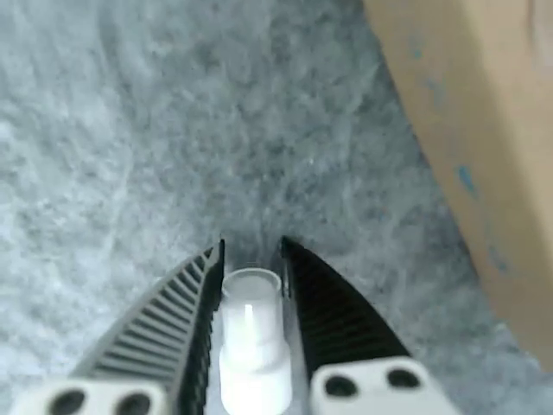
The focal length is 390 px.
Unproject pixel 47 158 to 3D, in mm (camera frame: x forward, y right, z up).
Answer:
(118, -69, 15)

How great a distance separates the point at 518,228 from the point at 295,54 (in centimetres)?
7.0

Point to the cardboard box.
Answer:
(466, 130)

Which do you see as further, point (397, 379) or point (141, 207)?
point (141, 207)

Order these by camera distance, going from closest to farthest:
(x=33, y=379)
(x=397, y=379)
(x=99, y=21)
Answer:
(x=397, y=379), (x=99, y=21), (x=33, y=379)

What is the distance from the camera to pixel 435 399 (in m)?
0.071

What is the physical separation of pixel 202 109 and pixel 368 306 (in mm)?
71

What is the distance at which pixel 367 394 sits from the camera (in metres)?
0.072

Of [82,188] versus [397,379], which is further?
[82,188]

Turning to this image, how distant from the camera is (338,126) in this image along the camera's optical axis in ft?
0.372

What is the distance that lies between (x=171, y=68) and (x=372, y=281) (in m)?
0.090

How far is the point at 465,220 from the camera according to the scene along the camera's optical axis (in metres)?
0.106

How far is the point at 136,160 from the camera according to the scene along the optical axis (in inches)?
4.65

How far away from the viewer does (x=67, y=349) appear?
0.140 meters

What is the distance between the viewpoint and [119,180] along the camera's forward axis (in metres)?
0.120

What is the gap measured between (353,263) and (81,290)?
91 mm

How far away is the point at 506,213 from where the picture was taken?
75mm

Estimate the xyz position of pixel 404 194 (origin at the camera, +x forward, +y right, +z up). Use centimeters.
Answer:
(11.9, 3.9, 0.5)
